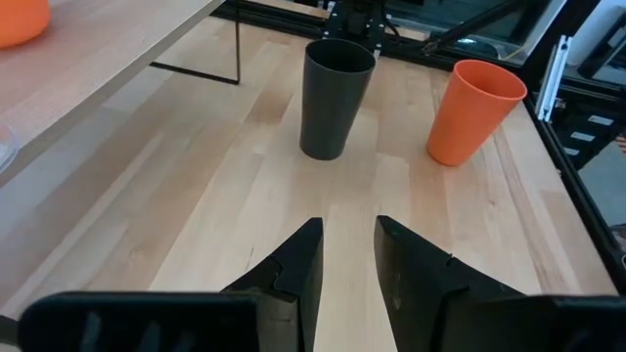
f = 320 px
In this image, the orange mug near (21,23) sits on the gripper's left.
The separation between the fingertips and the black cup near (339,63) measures 308 millimetres.
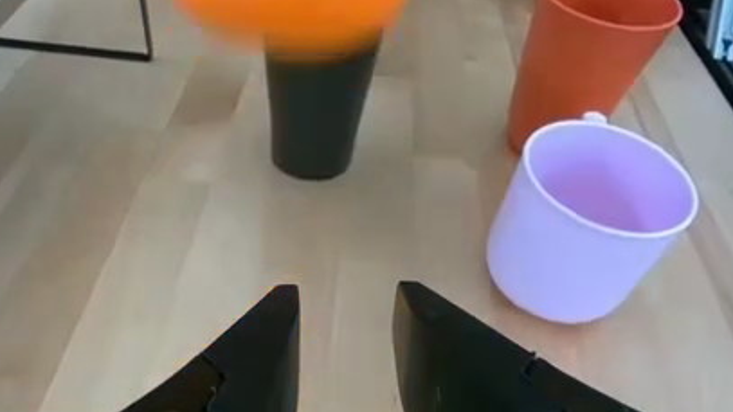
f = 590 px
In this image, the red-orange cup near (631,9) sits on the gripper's right.
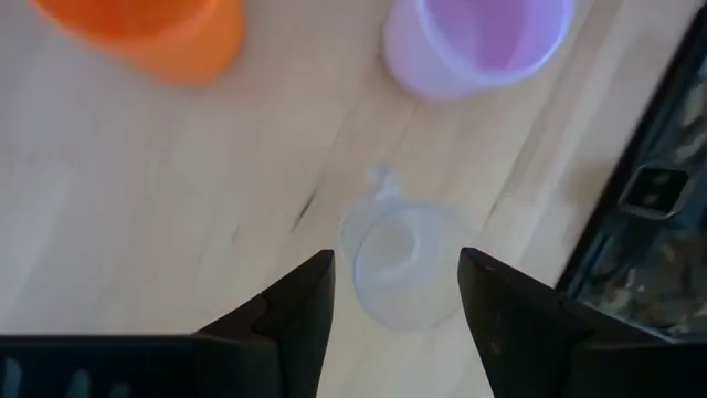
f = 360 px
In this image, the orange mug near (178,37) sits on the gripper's left.
